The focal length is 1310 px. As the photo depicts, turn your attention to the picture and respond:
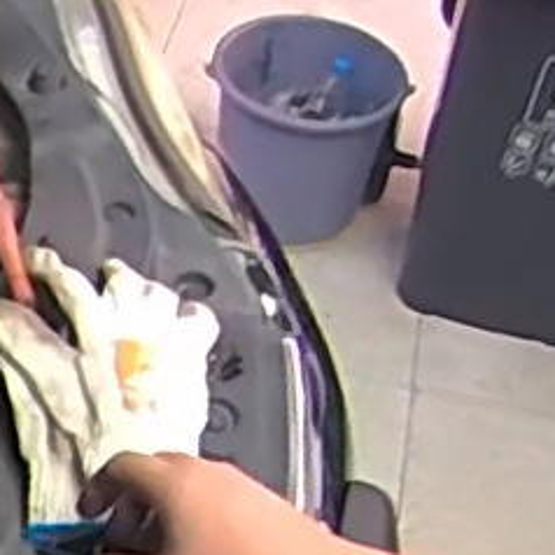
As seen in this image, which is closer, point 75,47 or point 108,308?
point 108,308

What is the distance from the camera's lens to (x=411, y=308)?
283.8 cm

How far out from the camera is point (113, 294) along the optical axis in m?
0.83

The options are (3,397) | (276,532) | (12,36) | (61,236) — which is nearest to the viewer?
(276,532)

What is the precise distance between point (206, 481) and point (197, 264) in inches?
15.65

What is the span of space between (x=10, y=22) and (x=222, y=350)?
374 mm

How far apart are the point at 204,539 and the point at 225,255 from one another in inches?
17.95

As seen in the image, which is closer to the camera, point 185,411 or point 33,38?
point 185,411

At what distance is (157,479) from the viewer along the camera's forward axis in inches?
24.79

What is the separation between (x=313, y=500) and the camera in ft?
3.63

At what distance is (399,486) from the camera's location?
244.8 centimetres

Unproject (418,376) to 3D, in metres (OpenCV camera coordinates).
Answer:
(0.276, 0.196, 2.630)

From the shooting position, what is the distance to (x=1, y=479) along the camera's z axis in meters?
0.74

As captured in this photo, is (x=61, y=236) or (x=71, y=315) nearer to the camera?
(x=71, y=315)

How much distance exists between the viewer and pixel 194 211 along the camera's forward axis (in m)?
1.02

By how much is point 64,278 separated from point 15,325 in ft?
0.19

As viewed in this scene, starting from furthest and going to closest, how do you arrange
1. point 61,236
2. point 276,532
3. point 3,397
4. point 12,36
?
point 12,36 > point 61,236 > point 3,397 > point 276,532

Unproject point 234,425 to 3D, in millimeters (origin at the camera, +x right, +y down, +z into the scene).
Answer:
(-28, 95, 840)

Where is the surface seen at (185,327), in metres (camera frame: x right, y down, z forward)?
(-0.061, 0.033, 0.861)

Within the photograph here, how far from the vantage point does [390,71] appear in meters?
2.89

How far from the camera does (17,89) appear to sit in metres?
1.05

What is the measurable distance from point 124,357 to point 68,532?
125mm

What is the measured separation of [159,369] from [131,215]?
19.3 centimetres
